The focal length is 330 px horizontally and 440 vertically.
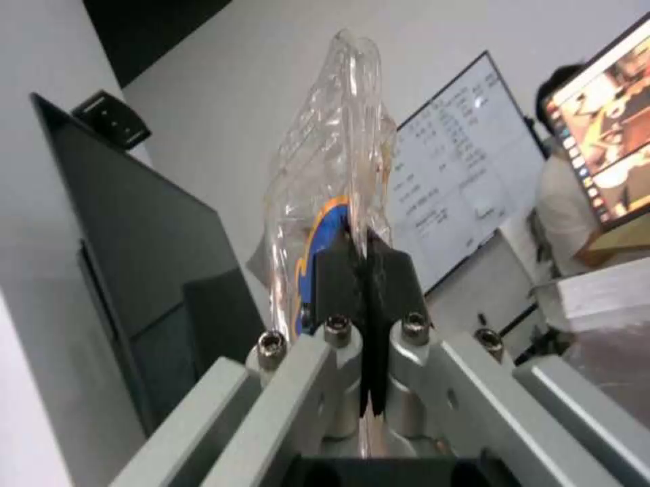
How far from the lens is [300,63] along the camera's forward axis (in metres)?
3.005

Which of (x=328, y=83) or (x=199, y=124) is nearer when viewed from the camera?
(x=328, y=83)

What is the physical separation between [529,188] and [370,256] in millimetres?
3300

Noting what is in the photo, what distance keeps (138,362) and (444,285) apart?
280.1 centimetres

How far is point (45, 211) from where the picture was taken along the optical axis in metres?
0.796

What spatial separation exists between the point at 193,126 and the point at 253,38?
0.819 metres

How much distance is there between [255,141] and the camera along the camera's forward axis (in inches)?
116.21

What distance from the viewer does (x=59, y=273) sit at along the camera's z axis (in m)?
0.761

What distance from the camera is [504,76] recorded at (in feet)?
9.798

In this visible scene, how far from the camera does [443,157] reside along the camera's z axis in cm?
290.1

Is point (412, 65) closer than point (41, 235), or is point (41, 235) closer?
point (41, 235)

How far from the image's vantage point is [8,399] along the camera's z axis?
1.971ft

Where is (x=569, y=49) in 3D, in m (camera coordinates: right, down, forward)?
(2.241, -1.339, 3.001)

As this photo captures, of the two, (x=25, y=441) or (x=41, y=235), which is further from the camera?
(x=41, y=235)

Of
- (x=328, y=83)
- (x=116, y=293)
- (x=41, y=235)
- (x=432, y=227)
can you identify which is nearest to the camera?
(x=328, y=83)

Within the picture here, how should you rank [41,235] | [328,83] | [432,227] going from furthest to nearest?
[432,227]
[41,235]
[328,83]

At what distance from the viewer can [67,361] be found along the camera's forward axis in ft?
2.249

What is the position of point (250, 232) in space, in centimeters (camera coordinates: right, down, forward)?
(-67.3, -6.7, 291.2)

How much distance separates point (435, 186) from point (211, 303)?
7.723 feet

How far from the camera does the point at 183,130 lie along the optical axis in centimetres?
295.8

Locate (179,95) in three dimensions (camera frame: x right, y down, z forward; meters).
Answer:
(-1.342, -1.004, 2.980)

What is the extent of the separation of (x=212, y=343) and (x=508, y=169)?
9.491 feet

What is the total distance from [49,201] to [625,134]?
159.8cm
